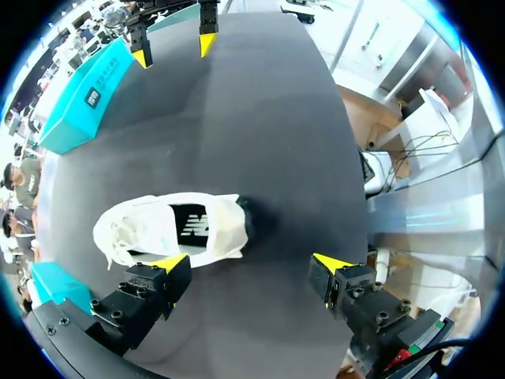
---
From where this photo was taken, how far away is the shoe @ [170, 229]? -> 7.0 inches
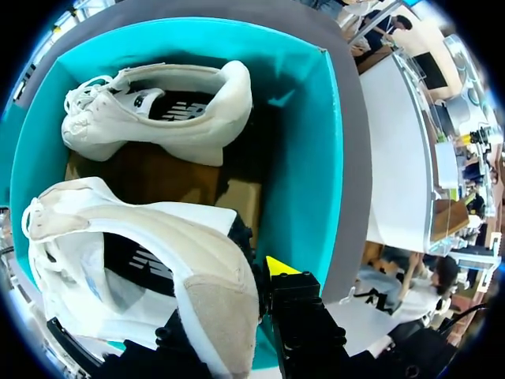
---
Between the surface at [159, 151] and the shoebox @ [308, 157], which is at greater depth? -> The surface at [159, 151]
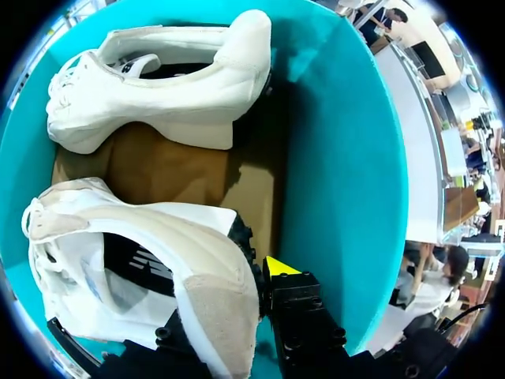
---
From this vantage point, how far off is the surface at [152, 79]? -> 2.8 inches
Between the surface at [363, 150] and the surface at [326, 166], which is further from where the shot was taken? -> The surface at [326, 166]
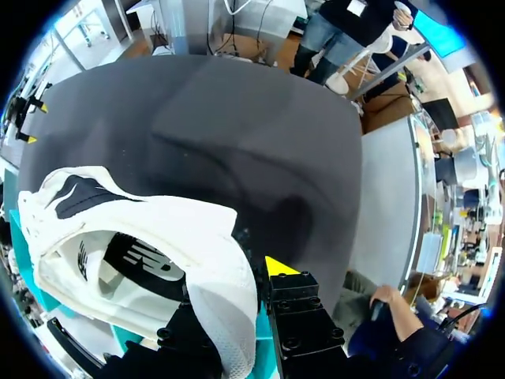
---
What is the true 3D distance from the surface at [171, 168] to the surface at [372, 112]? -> 74.0 inches
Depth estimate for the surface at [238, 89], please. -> 14.9 inches
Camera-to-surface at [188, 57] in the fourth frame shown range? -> 14.0 inches
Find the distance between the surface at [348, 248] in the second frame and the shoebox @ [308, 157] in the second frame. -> 9.4 inches
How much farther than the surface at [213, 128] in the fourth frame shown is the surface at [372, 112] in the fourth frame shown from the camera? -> 34.9 inches
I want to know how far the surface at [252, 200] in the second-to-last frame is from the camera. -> 6.9 inches
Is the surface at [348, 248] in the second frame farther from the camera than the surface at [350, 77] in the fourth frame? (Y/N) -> N
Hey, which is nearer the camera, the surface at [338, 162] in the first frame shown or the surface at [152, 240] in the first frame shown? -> The surface at [152, 240] in the first frame shown
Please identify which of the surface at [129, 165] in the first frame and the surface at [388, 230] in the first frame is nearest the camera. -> The surface at [129, 165] in the first frame
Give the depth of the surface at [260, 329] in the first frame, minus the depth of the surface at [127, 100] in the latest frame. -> -3.9 inches
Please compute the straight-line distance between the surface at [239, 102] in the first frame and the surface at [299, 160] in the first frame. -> 6.4 inches
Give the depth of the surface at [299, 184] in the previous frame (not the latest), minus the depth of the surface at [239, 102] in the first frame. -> -5.6 inches
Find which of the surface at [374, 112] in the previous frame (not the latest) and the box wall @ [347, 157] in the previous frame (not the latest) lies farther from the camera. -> The box wall @ [347, 157] in the previous frame (not the latest)
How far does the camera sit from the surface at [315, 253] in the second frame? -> 4.1 inches
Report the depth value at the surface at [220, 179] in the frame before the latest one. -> 6.6 inches
